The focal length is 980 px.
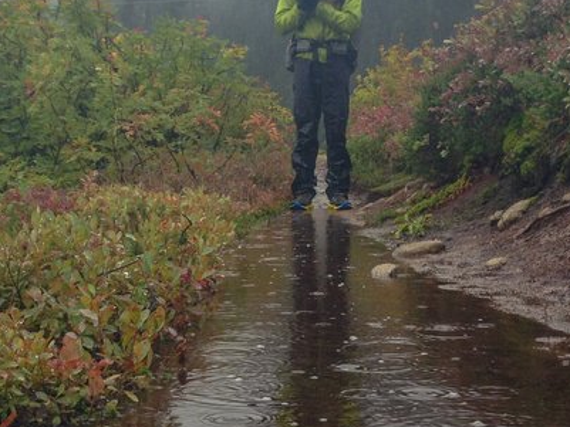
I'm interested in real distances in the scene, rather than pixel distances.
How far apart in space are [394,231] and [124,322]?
6.41 m

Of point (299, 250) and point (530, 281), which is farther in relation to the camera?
point (299, 250)

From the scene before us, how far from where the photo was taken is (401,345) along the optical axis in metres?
4.77

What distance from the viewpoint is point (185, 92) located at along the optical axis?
11896 mm

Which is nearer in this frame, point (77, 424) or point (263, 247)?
point (77, 424)

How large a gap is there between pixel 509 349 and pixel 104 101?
6.97m

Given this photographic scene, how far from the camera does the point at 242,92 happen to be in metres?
14.9

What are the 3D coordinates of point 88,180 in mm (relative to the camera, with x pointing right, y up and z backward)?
(-1688, 283, -8458)

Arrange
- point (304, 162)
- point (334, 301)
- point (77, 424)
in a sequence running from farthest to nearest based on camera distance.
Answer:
point (304, 162)
point (334, 301)
point (77, 424)

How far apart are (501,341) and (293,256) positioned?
3841mm

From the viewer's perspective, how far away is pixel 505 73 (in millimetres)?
9717

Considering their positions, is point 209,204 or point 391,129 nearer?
point 209,204

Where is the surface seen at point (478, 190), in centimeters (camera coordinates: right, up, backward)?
(205, 24, -1036)

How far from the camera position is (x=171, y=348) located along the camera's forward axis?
4.85m

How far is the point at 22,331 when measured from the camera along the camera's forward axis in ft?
12.2

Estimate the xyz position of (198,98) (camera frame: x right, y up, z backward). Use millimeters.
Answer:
(-1145, 1522, -12902)

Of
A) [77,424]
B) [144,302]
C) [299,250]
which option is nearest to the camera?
[77,424]

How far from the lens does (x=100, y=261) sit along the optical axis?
4721mm

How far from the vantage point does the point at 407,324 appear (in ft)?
17.4

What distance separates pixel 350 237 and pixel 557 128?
260cm

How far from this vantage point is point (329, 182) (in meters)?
10.9

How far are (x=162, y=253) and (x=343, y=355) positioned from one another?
1.57 meters

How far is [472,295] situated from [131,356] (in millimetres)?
2928
